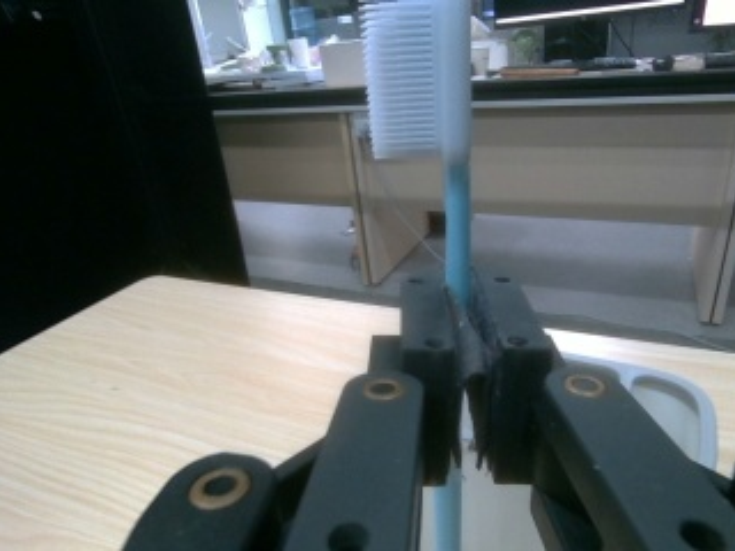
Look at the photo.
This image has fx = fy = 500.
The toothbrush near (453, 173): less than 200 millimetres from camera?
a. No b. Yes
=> b
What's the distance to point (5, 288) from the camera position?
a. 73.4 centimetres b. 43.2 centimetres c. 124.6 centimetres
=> c
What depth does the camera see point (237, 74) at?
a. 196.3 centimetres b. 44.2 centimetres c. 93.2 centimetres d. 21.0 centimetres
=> a
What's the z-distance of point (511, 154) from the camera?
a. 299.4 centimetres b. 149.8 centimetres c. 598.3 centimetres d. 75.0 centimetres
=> b
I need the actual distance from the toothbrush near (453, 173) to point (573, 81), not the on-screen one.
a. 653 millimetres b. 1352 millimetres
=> b
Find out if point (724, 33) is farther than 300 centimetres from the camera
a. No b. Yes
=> a
